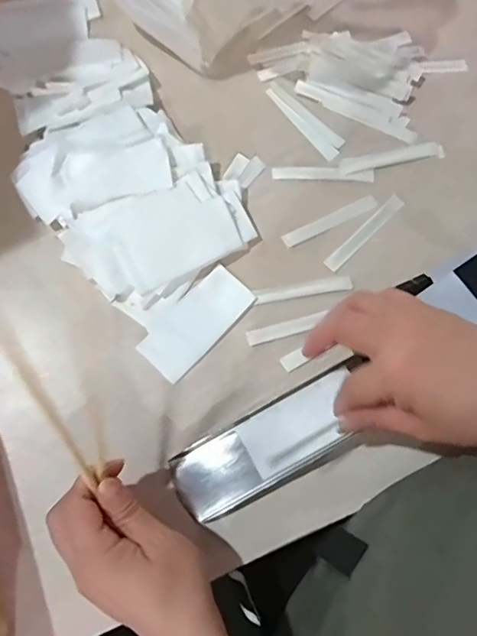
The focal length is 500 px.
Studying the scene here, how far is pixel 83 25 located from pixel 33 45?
53 millimetres

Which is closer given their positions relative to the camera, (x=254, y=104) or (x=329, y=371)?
(x=329, y=371)

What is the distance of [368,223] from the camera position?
43.7 centimetres

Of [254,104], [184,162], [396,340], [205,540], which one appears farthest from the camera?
[254,104]

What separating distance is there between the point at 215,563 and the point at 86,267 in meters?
0.249

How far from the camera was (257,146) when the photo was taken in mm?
458

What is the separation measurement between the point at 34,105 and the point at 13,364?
0.762 ft

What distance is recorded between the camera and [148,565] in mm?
306

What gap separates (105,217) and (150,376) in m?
0.133

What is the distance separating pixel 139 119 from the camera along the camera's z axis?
0.434 m

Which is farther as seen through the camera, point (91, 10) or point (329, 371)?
point (91, 10)

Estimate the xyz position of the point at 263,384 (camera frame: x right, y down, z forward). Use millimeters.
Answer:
(20, 54, 401)

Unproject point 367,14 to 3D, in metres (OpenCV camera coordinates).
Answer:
(0.130, -0.306, 0.503)

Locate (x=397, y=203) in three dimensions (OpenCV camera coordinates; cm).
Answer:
(14.1, -10.1, 44.2)

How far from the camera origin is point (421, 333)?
1.014 ft

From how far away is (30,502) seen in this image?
0.383 meters

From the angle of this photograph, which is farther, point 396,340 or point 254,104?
point 254,104

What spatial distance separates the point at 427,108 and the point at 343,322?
268 millimetres

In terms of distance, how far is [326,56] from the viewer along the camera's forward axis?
469 mm

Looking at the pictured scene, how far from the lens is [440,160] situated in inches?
17.87

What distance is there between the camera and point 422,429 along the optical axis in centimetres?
30.0

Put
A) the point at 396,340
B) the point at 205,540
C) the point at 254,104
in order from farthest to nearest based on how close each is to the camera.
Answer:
the point at 254,104
the point at 205,540
the point at 396,340

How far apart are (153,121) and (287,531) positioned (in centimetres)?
36.1
